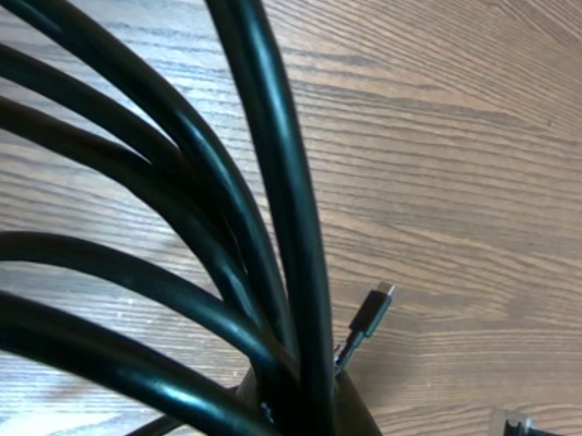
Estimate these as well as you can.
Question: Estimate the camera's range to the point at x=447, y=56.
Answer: Around 15.6 inches.

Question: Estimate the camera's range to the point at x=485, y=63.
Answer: Around 16.3 inches.

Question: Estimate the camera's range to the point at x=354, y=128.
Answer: Around 14.7 inches.

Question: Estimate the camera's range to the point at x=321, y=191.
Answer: Around 14.6 inches.

